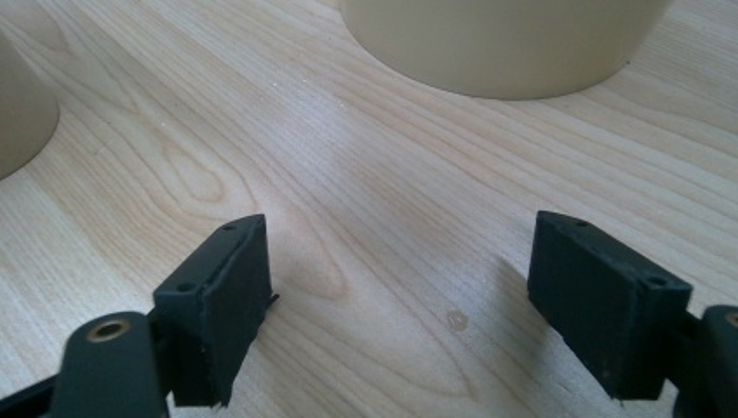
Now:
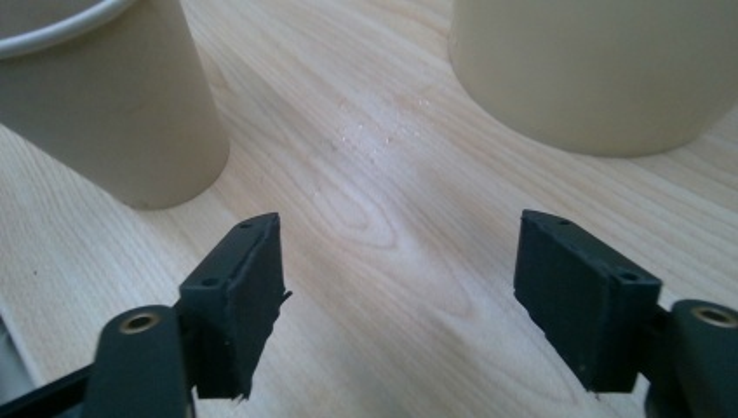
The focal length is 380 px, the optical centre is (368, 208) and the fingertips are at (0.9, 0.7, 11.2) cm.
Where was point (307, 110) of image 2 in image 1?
[163, 71]
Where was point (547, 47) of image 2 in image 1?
out of view
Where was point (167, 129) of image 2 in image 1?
out of view
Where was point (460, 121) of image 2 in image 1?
[346, 71]
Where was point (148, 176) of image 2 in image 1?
out of view
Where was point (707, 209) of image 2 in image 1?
[627, 149]
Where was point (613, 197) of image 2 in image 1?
[522, 143]
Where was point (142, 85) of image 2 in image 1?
out of view
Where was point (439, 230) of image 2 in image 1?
[312, 197]
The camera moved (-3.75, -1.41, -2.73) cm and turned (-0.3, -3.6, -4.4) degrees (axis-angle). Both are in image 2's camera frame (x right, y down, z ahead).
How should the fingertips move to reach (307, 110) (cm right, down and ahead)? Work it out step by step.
In image 1: (163, 71)
Lens distortion: small
With the camera's turn undone = (163, 71) rotated by (0.3, 3.6, 4.4) degrees = (203, 59)
Shift in x = 203 - 307 = -104 px
Pixels from centre = 203 - 368 = -165 px
Depth = (focal length * move right - pixels from centre * move ahead) / shift = (380 * (-3.75) - (-165) * (-2.73)) / (-104) = (-1425 - 450.45) / (-104) = -1875.45 / (-104) = 18.0 cm
Right of the camera = (x - centre x) * depth / focal length = (307 - 368) * 18.0 / 380 = -2.9 cm
Down from the camera = (y - centre y) * depth / focal length = (110 - 208) * 18.0 / 380 = -4.6 cm
Offset = (right, down, depth) - fingertips = (-2.9, -4.6, 18.0) - (0.9, 0.7, 11.2) = (-3.8, -5.3, 6.8) cm
Is that point where the fingertips would close? no
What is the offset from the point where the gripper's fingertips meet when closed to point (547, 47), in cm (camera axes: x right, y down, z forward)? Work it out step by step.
In image 1: out of view, so can't triangulate
Depth ≈ 13.5 cm
Right of the camera = (x - centre x) * depth / focal length = (547 - 368) * 13.5 / 380 = 6.4 cm
Down from the camera = (y - centre y) * depth / focal length = (47 - 208) * 13.5 / 380 = -5.7 cm
Offset = (right, down, depth) - fingertips = (6.4, -5.7, 13.5) - (0.9, 0.7, 11.2) = (5.5, -6.4, 2.3) cm
Is that point where the fingertips would close? no
